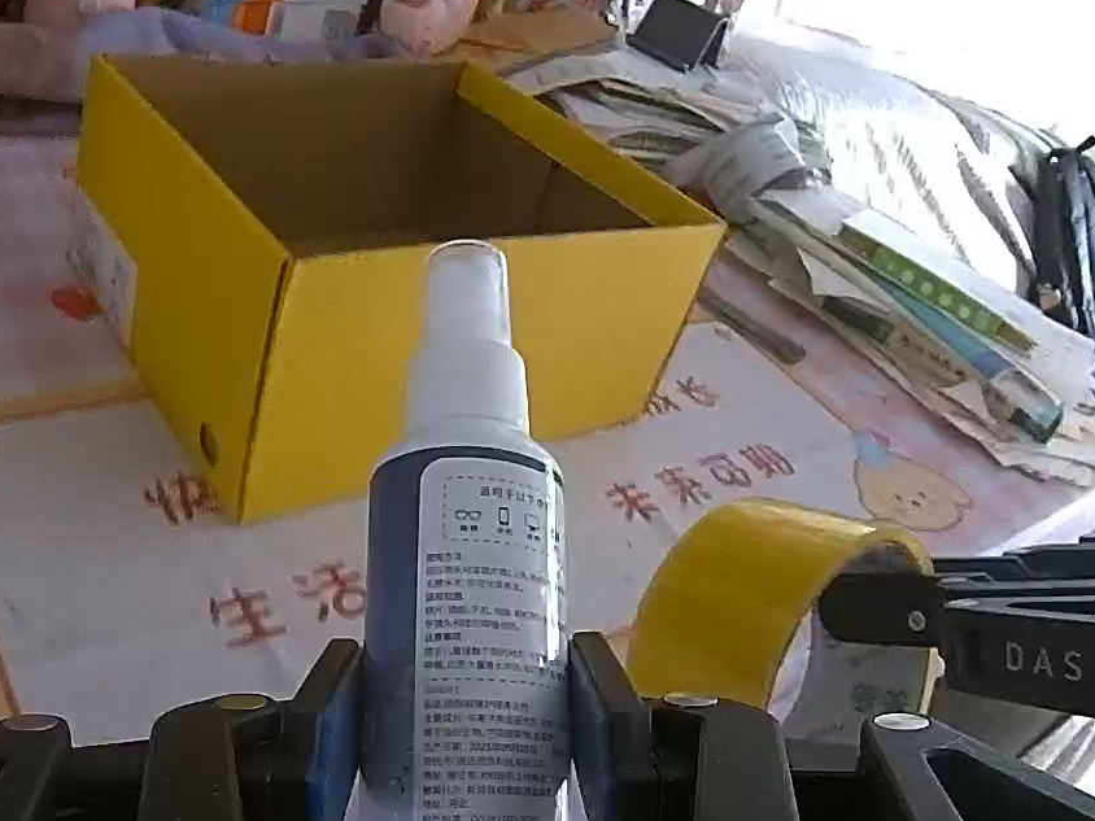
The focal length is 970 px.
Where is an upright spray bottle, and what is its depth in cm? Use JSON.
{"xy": [469, 568], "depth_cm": 13.2}
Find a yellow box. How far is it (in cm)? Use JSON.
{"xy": [369, 257], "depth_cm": 32.2}
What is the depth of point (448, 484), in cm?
13.8
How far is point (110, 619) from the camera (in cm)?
31.9
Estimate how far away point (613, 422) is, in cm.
50.4
